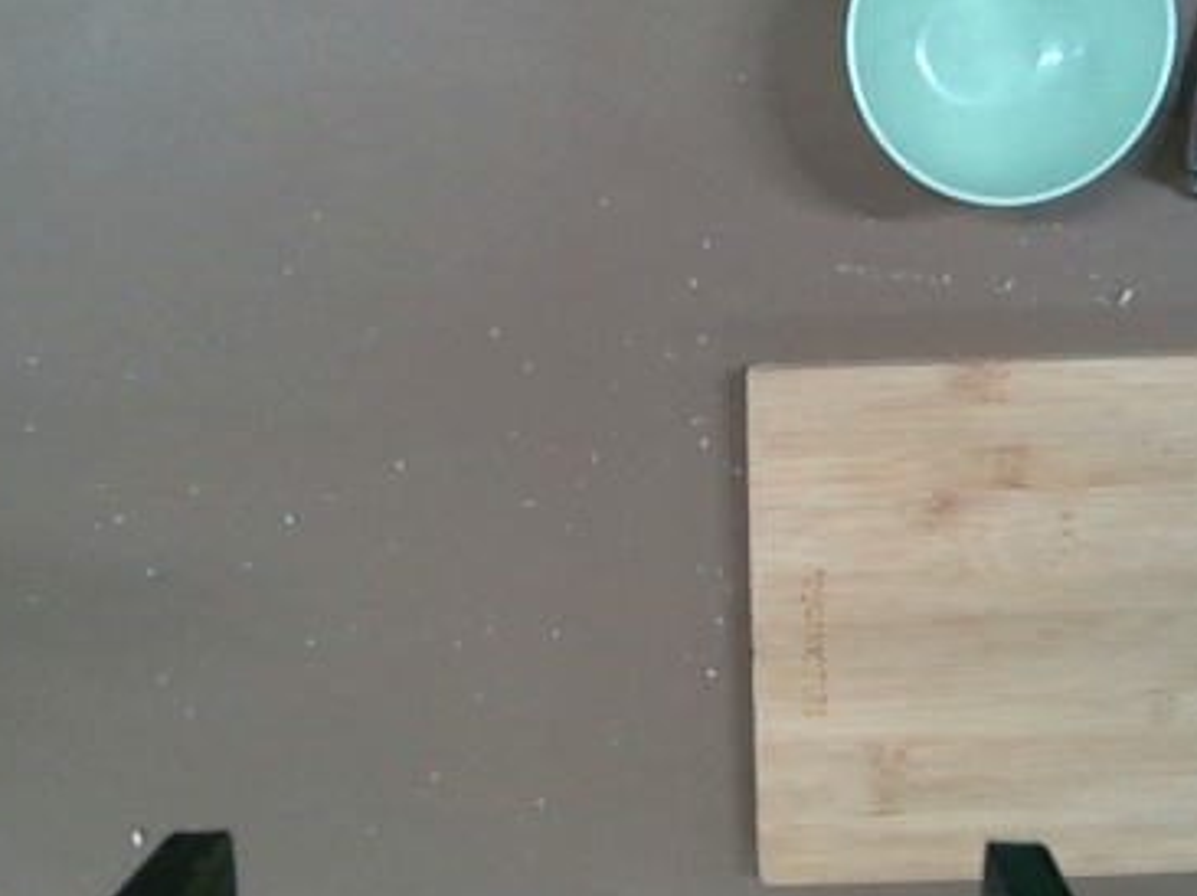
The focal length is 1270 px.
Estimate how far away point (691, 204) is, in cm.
52.3
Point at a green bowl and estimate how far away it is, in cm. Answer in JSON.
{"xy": [1012, 11], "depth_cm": 49.5}
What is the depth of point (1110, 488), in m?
0.533
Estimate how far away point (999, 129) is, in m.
0.500
